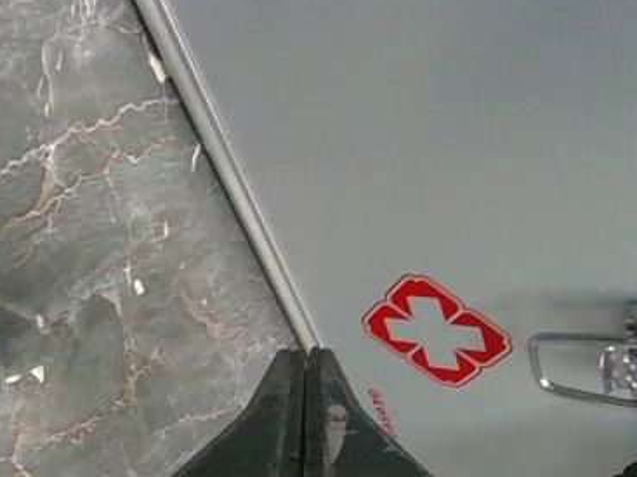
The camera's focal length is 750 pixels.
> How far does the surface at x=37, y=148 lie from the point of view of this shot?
Roughly 14.7 cm from the viewpoint.
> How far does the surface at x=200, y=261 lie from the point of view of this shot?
Roughly 18.9 cm from the viewpoint.
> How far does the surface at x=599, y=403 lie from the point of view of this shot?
Roughly 18.3 cm from the viewpoint.
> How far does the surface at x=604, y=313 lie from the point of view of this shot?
Roughly 16.6 cm from the viewpoint.
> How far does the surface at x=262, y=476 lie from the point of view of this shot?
Roughly 8.3 cm from the viewpoint.
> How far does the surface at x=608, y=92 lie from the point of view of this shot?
Roughly 13.2 cm from the viewpoint.
